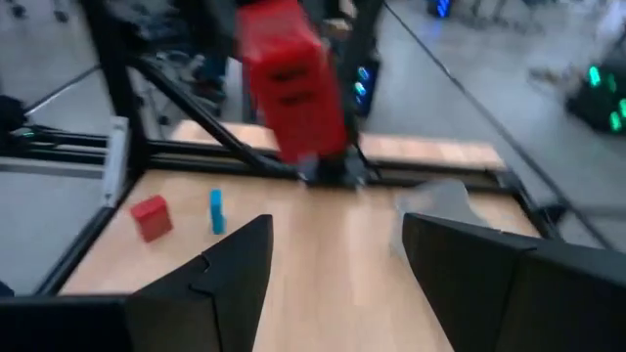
Question: Depth estimate for the point at (399, 237), please. In centimeters, please. Answer in a sentence.
Answer: Measured from the camera, the point at (399, 237) is 46.9 centimetres away.

Question: What's the camera depth reading for the point at (260, 305)? In centimeters, please. Answer in a sentence.
Answer: The scene depth at the point at (260, 305) is 8.9 centimetres.

Question: Tell me the distance from the viewpoint to the point at (541, 75). In centimeters, please. Answer in a sentence.
Answer: Measured from the camera, the point at (541, 75) is 376.0 centimetres away.

Question: Between the point at (84, 125) and the point at (536, 253), which is further from where the shot was taken? Answer in a sentence.
Answer: Of the point at (536, 253) and the point at (84, 125), the one with the larger depth is the point at (84, 125).

